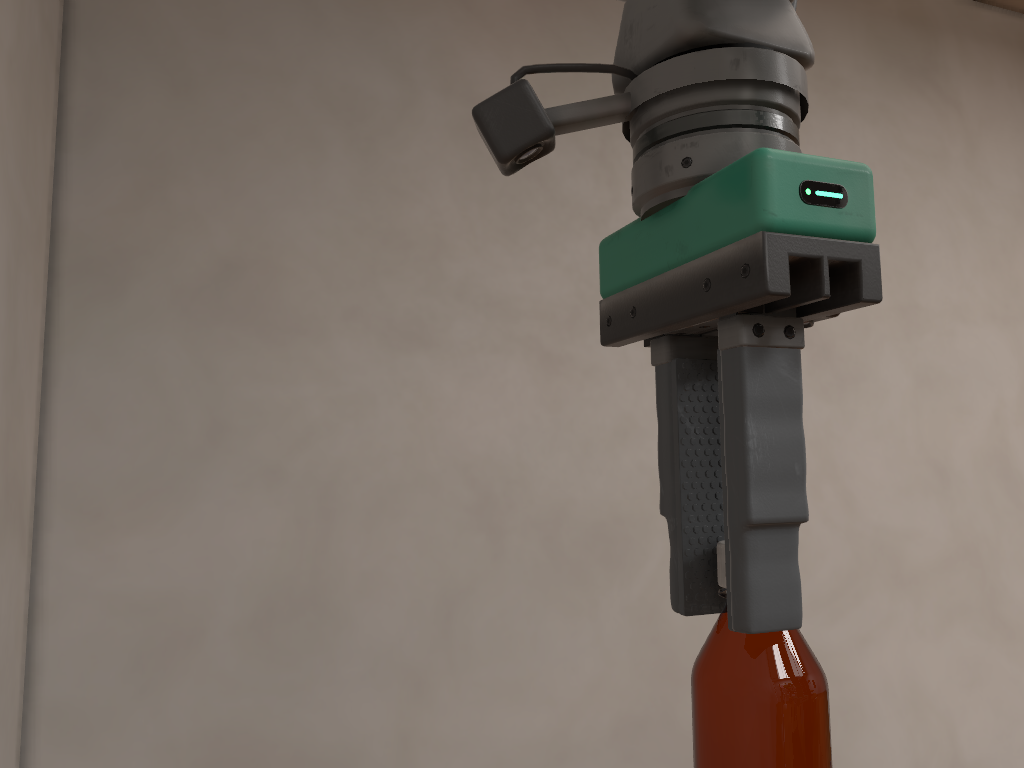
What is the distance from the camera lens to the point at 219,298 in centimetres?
200.8

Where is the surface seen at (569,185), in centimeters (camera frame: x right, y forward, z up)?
(18.0, 245.6, 62.1)

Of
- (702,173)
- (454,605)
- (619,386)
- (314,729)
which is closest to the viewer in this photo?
(702,173)

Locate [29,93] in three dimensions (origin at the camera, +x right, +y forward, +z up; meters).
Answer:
(-1.021, 1.663, 0.615)

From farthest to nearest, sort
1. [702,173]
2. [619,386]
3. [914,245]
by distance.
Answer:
1. [914,245]
2. [619,386]
3. [702,173]

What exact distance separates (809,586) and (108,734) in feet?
6.482

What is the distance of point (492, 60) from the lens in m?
2.449

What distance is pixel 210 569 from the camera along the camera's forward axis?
73.76 inches

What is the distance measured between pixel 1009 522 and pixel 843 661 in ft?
3.027

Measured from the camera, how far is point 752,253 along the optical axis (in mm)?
244

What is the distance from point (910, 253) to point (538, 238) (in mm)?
1515

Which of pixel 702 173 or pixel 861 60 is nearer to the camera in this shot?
pixel 702 173

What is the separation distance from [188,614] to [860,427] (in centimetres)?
215.5

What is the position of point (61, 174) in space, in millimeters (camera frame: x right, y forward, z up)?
(-1109, 1934, 516)

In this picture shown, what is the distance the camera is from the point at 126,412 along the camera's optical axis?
73.92 inches

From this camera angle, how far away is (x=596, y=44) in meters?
2.607

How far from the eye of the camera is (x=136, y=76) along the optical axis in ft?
6.716

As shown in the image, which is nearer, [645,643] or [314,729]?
[314,729]

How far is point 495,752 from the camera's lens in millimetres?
2024

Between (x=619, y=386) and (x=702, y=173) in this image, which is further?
(x=619, y=386)

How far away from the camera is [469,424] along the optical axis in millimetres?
2179

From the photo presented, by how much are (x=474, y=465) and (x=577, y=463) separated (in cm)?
31.4

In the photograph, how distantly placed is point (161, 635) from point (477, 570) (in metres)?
0.777
